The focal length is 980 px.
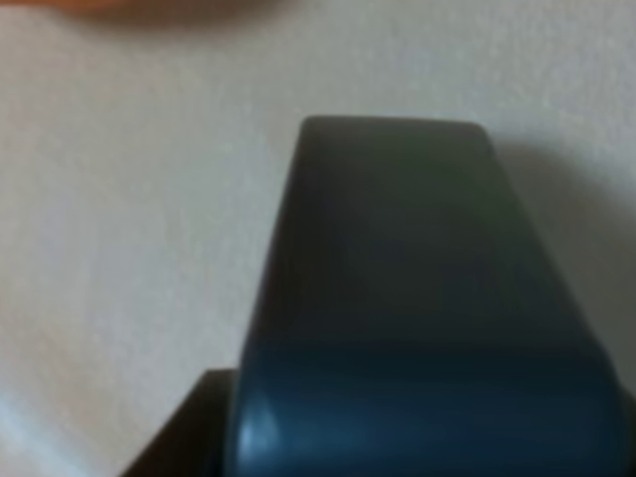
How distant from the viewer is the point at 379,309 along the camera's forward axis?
0.313 feet

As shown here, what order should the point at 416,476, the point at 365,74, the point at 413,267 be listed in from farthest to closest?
1. the point at 365,74
2. the point at 413,267
3. the point at 416,476

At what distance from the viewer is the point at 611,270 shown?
20.7 cm

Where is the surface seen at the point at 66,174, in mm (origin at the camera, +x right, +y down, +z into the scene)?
(-53, -14, 211)

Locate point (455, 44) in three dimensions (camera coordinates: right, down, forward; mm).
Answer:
(28, -40, 198)

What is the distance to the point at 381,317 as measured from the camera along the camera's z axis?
0.093 m

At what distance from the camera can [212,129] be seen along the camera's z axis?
20.6cm

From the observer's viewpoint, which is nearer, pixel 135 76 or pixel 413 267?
pixel 413 267

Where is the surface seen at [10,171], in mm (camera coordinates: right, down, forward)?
(-65, -14, 212)

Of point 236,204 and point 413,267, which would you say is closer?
point 413,267

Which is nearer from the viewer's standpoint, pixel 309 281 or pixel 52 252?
pixel 309 281

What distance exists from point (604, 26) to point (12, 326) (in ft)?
0.464

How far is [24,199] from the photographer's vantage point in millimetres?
213

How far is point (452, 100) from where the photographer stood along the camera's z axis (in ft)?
0.659

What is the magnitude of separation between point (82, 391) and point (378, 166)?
0.110m

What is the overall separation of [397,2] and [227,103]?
0.041 meters

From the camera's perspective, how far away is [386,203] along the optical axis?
0.126m

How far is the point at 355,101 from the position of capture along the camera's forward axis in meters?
0.202

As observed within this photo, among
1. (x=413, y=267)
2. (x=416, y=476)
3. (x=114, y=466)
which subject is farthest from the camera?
(x=114, y=466)

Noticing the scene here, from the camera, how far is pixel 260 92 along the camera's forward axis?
0.668ft

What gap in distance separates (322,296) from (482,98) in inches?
4.45
